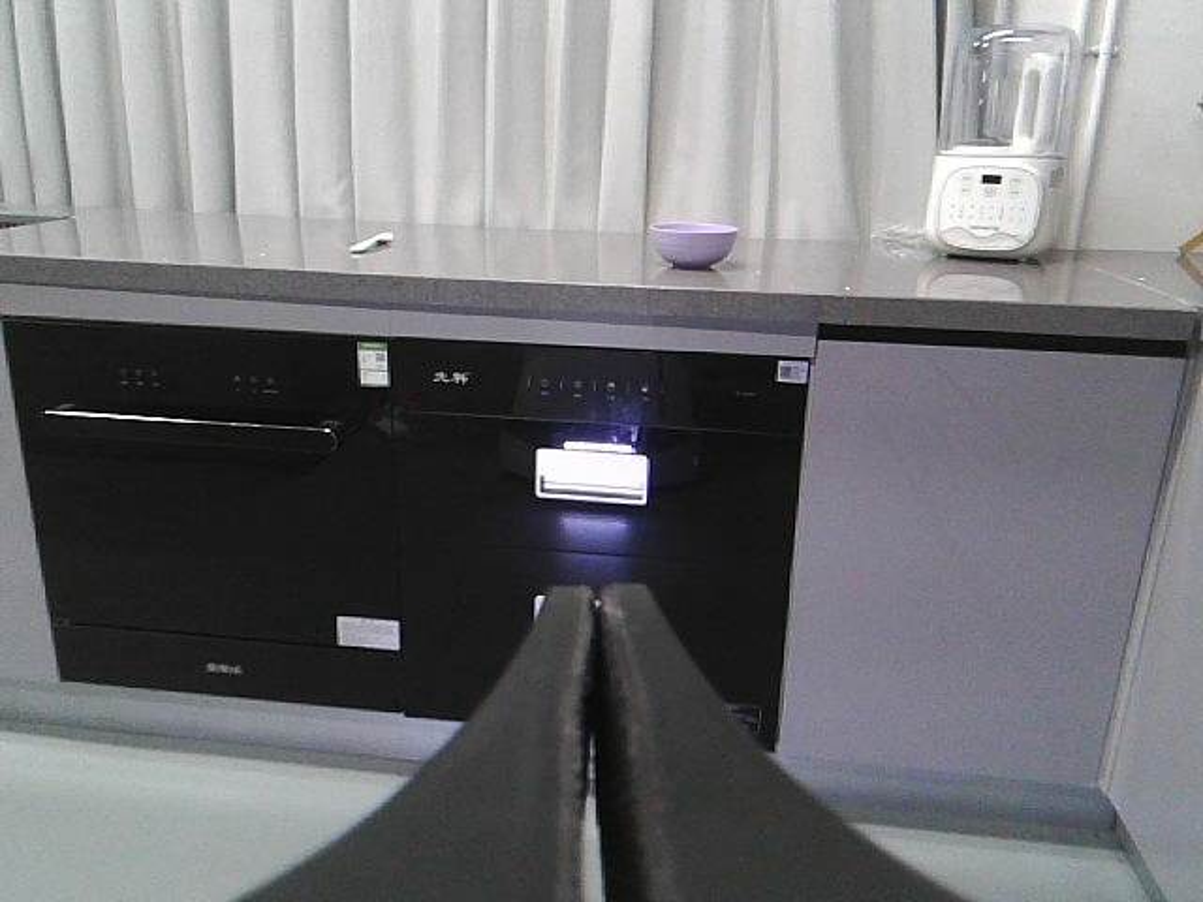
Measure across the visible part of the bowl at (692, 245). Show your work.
Physical span ≈ 11.2 cm
Edges: (655, 245), (732, 245)
Span in pixels = 732 - 655 = 77 px
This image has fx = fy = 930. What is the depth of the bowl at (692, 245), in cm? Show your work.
Depth = focal length · physical span / span in pixels = 930 · 11.2 / 77 = 135.3 cm
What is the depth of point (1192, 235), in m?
1.695
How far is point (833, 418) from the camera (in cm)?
125.1
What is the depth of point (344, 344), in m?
1.310
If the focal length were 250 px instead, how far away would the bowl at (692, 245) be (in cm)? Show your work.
Depth = focal length · physical span / span in pixels = 250 · 11.2 / 77 = 36.4 cm
